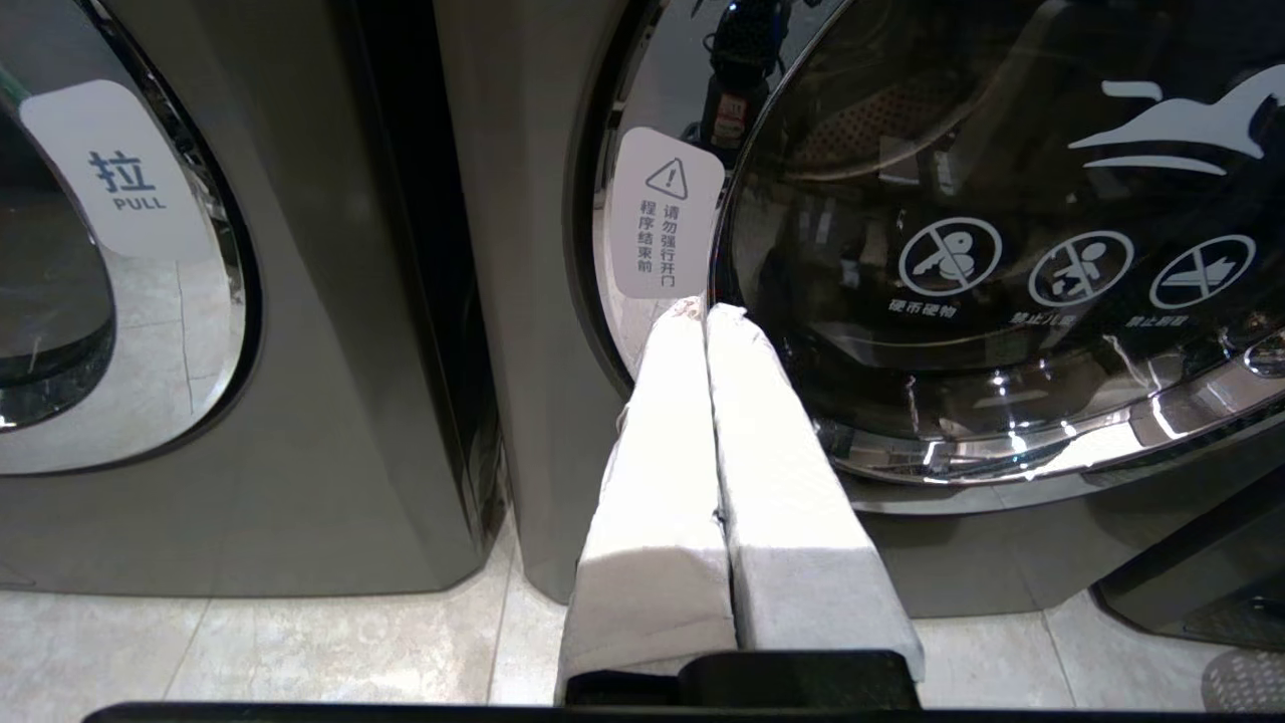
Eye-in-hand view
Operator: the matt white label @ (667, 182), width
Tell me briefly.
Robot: A gripper closing on the matt white label @ (667, 182) needs an opening of about 5.2 cm.
